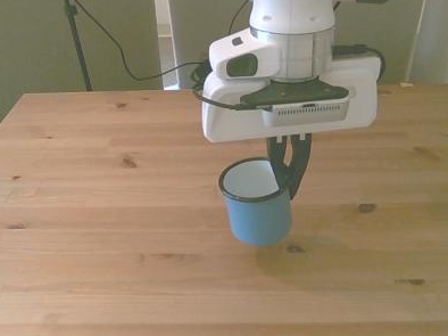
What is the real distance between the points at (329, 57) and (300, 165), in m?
0.139
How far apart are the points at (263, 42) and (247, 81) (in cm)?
4.3
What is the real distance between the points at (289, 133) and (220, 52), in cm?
13.6
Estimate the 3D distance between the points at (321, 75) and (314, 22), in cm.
7.0
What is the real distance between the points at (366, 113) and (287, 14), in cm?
15.7
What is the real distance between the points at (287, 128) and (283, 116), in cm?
1.5
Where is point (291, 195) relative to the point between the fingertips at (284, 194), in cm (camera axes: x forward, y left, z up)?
-1.2, -0.7, 0.1
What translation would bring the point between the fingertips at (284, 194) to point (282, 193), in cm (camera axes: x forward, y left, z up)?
-1.5, 0.5, 0.4
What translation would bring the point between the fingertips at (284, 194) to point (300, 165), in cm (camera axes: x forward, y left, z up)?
-2.9, -1.5, 3.8
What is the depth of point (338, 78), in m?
0.480
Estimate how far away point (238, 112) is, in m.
0.483
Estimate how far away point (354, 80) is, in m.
0.483
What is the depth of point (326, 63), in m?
0.456
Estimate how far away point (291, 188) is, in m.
0.543
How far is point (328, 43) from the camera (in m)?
0.446
